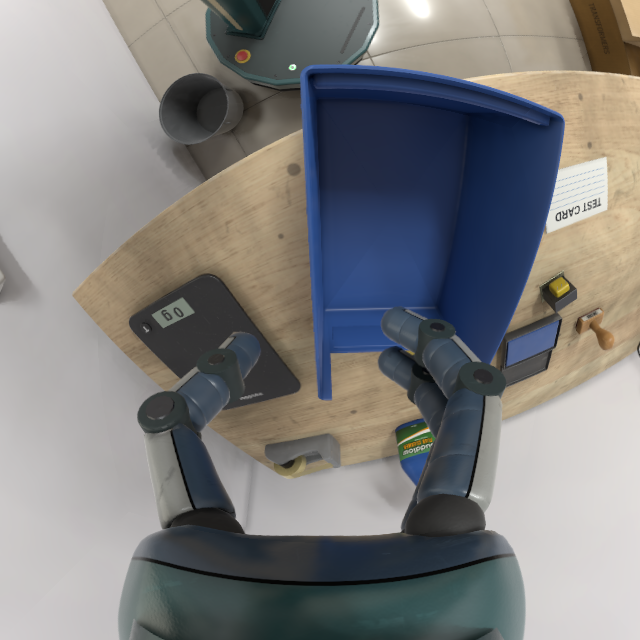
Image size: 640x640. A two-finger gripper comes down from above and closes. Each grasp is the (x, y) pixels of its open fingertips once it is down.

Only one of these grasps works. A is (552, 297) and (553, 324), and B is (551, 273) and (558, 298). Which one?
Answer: B

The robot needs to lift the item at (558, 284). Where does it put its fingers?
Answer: [[537, 305], [571, 270]]

